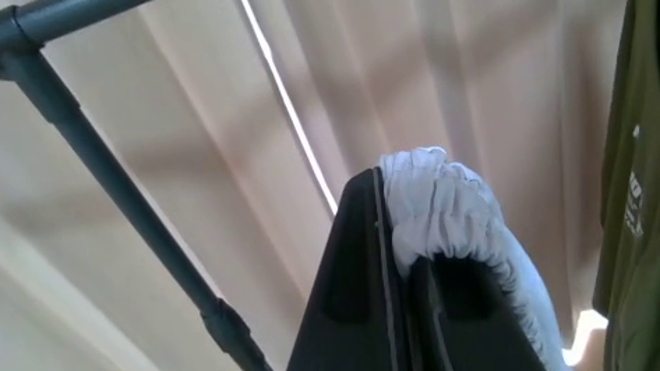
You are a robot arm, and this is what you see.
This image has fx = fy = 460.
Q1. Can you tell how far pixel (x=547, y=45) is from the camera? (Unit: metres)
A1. 0.681 metres.

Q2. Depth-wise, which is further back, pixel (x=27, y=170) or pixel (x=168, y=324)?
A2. Pixel (x=168, y=324).

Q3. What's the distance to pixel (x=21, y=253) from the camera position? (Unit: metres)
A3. 0.676 metres.

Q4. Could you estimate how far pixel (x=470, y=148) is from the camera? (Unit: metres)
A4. 0.754 metres.

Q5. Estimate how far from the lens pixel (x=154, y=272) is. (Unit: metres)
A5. 0.765 metres.

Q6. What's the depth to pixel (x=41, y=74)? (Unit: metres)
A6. 0.291 metres.

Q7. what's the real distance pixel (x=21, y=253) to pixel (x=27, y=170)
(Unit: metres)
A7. 0.140 metres.

